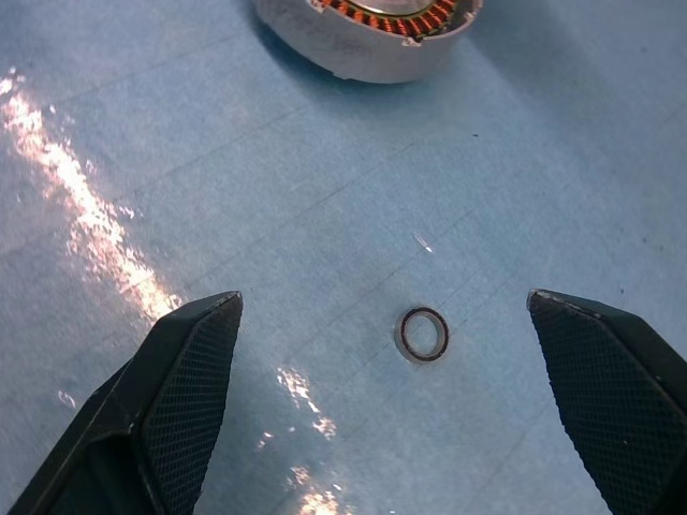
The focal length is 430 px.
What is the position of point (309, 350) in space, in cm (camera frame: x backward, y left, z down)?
(-15.6, 1.1, 3.4)

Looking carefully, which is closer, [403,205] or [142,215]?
[142,215]

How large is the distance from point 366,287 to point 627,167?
189 mm

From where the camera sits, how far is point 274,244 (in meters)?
0.17

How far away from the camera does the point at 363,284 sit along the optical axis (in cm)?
17.2

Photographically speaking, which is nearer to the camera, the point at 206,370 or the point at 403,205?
the point at 206,370

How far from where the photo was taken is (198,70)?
0.18m

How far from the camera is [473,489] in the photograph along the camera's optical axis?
0.16 m

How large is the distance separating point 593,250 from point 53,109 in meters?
0.25

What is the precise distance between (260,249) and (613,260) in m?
0.18

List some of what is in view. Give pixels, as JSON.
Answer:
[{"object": "small metal ring", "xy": [424, 334]}]

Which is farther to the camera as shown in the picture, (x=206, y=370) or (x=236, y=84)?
(x=236, y=84)

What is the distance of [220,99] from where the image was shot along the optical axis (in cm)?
17.8

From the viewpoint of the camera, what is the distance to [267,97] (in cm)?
18.6

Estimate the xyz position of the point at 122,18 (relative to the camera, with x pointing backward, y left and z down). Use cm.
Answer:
(-17.5, 9.1, -10.0)

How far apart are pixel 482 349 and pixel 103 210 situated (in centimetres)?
15.8

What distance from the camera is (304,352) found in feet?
0.51

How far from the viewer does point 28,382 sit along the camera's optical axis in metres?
0.12
